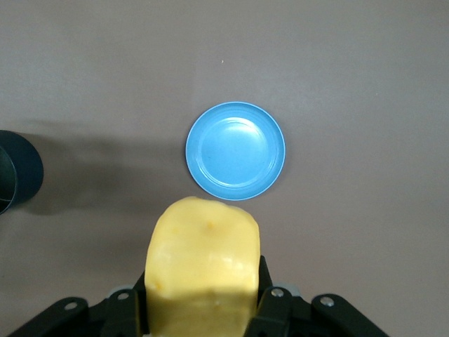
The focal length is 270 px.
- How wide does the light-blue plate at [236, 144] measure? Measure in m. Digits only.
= 0.198
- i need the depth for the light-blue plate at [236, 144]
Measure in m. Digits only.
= 0.554
